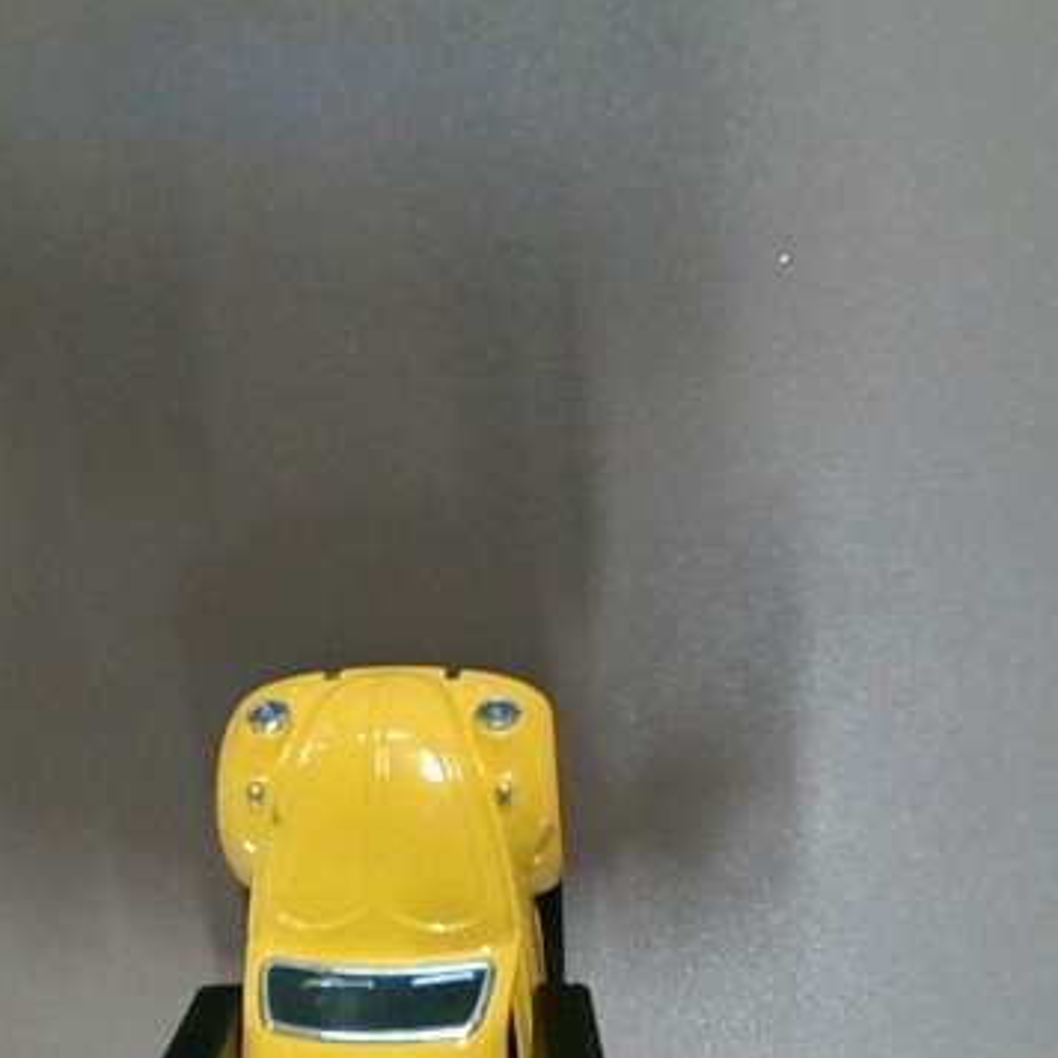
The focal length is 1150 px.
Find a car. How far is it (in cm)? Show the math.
Position in the image: (378, 1017)
Edge pixels: (245, 997), (530, 997)
Span in pixels = 530 - 245 = 285 px
True span ≈ 3.5 cm
Distance = focal length × true span / span in pixels = 1150 × 3.5 / 285 = 14.1 cm
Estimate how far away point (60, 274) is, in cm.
16.5
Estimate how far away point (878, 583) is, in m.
0.163
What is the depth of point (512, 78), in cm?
15.7
